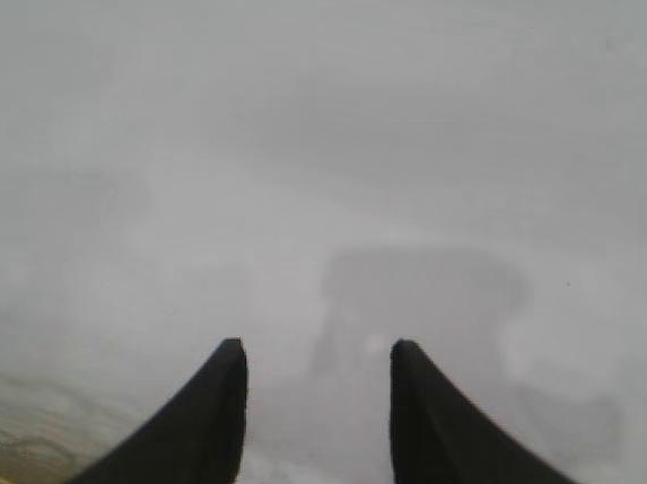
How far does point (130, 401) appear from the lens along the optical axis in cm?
25.6

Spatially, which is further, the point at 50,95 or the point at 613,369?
the point at 50,95

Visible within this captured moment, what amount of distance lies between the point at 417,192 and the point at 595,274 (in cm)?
7.5

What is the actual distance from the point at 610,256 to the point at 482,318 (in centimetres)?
5.3

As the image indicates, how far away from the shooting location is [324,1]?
0.267m

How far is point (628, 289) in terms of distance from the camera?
221 millimetres

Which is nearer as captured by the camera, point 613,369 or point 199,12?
point 613,369

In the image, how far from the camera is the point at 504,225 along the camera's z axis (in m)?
0.233

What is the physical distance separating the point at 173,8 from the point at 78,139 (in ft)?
0.257

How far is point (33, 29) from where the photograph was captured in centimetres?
29.7

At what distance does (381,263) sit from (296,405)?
68 millimetres

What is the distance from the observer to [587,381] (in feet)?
0.719

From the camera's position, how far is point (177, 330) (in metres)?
0.255

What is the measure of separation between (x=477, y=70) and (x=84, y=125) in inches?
7.22

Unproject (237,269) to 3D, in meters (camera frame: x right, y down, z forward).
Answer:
(-0.038, 0.012, 0.253)

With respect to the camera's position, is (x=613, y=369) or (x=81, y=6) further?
(x=81, y=6)

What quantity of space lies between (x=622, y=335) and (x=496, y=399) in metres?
0.052

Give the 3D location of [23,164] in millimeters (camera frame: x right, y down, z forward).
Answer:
(-146, -38, 282)

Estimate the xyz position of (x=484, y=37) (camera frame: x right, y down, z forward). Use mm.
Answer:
(68, -87, 245)

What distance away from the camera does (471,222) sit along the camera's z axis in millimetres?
236

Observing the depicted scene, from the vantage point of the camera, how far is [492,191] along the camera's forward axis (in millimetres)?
236
